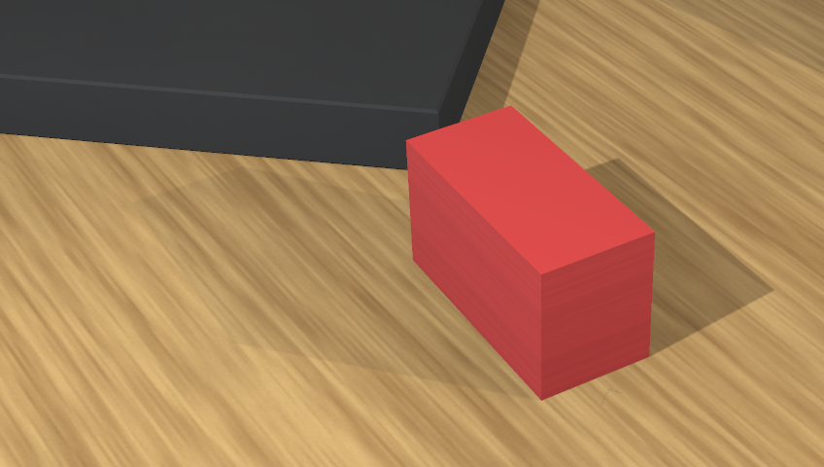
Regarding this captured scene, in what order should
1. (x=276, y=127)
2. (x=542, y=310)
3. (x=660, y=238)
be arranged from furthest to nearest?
(x=276, y=127), (x=660, y=238), (x=542, y=310)

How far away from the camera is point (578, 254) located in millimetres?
382

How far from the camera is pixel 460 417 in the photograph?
15.56 inches

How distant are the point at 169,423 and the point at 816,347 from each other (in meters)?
0.154

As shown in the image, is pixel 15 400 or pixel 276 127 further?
pixel 276 127

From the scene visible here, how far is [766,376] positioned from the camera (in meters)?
0.402

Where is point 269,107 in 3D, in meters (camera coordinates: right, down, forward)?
(-0.039, -0.035, 0.475)

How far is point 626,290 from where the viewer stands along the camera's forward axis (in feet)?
1.289

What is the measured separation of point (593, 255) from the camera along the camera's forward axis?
1.252 ft

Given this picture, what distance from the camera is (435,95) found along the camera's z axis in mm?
469

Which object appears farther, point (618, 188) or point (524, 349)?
point (618, 188)

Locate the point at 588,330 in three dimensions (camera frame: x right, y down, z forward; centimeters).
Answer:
(4.0, 2.2, 39.4)

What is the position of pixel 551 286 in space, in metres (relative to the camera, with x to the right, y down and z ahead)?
(0.031, 0.012, 0.380)

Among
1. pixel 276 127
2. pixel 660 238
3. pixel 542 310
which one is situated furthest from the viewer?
pixel 276 127

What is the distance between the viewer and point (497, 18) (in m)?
0.540

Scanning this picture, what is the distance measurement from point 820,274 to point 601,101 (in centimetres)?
9.7

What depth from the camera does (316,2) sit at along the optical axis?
515 millimetres

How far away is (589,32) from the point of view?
1.753ft

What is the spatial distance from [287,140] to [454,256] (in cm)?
8.3

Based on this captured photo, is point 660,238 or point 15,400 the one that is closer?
point 15,400

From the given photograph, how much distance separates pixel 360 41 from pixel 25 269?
0.117m

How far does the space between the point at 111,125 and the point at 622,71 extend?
5.96 inches

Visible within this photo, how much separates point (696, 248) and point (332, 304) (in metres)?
0.095
